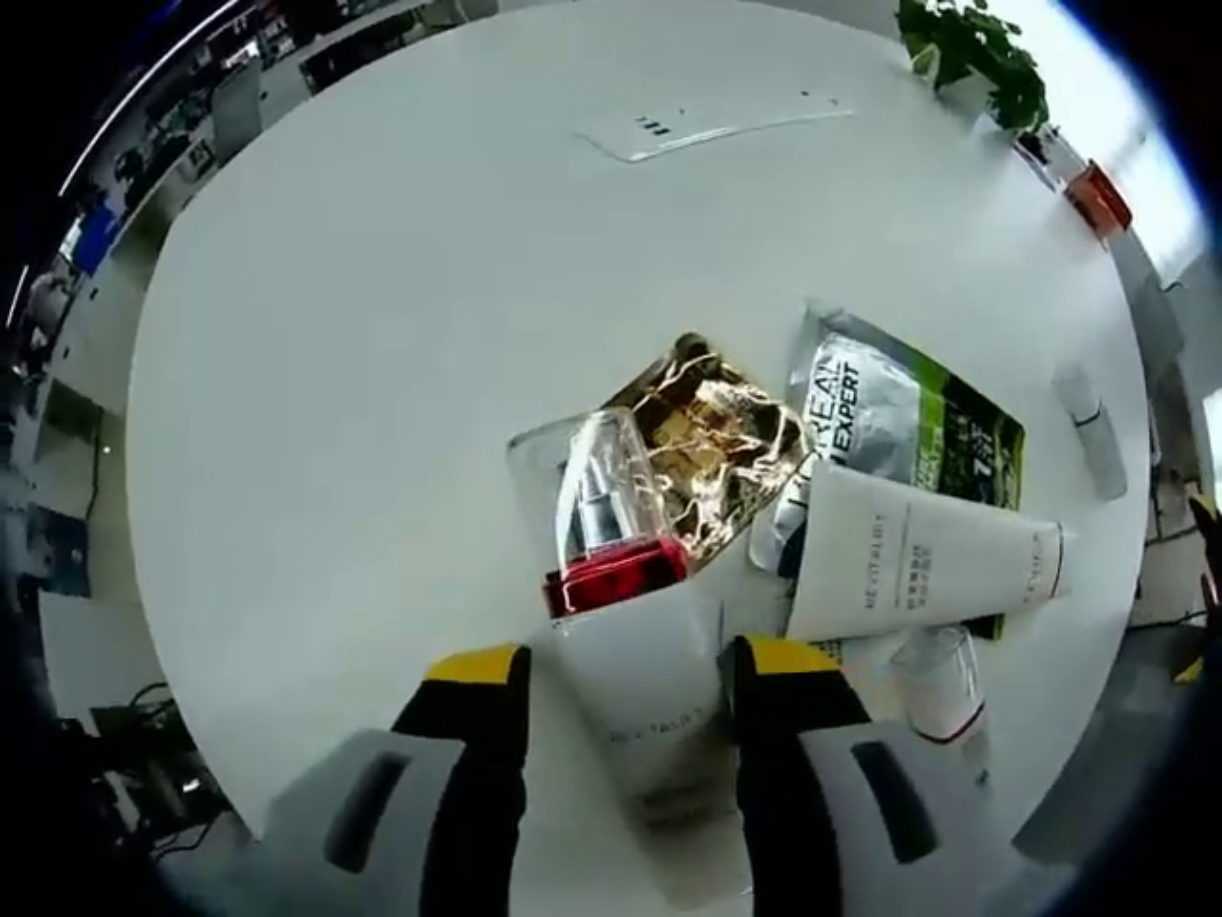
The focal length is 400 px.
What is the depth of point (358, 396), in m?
0.146
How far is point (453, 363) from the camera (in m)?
0.150
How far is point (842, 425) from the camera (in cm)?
14.1
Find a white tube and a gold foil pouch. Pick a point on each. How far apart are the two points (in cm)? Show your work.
White tube: at (902, 554), depth ~ 11.1 cm
Gold foil pouch: at (728, 444), depth ~ 13.7 cm
Gap in the image plane ~ 7.1 cm
Depth gap = 13.7 - 11.1 = 2.6 cm
Distance = sqrt(gap in the image plane**2 + depth gap**2) = sqrt(7.1**2 + 2.6**2) = 7.6 cm
